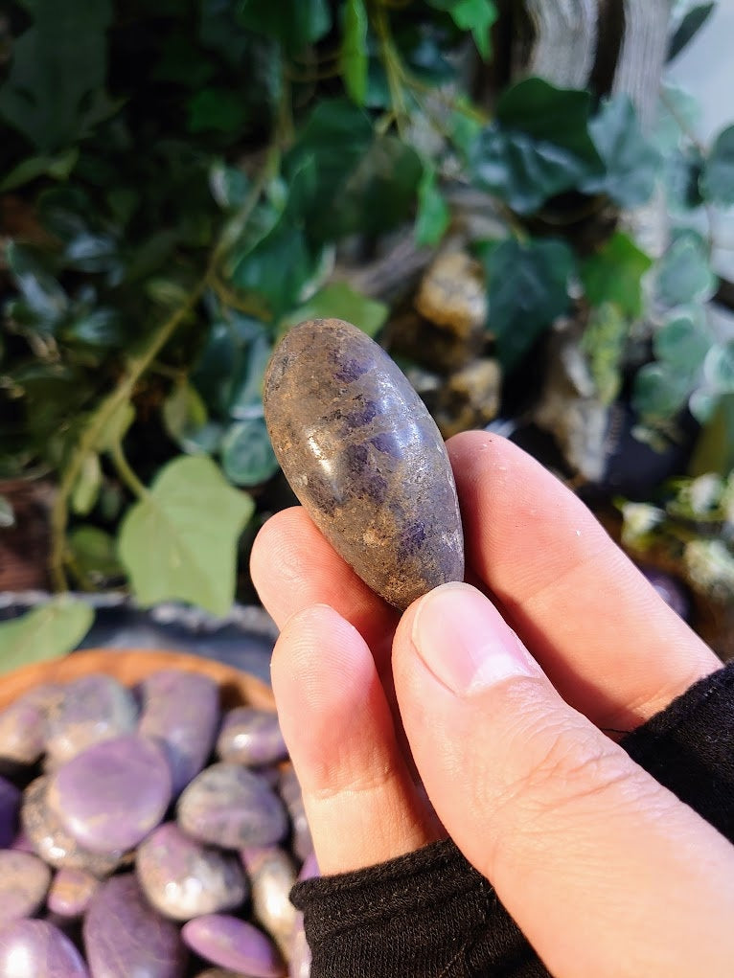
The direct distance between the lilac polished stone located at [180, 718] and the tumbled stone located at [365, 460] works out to 10.5 centimeters.
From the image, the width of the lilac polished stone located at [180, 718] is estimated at 1.9 centimeters.
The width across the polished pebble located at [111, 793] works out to 2.6 centimeters.
